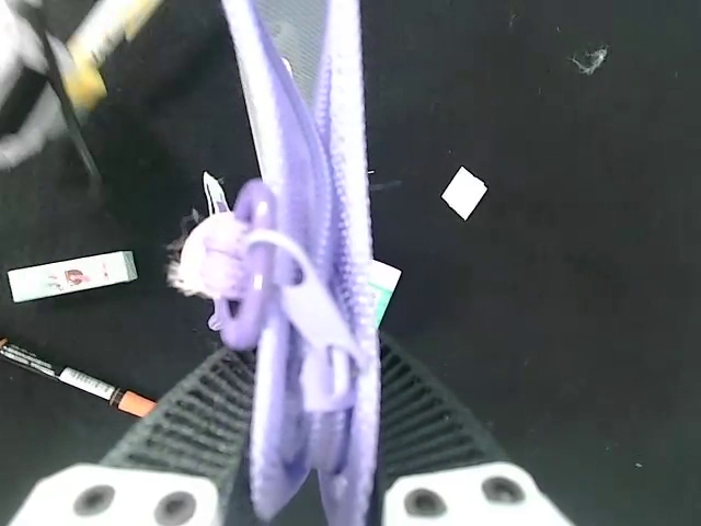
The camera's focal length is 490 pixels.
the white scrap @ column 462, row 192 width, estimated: 2 centimeters
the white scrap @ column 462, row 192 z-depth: 31 centimeters
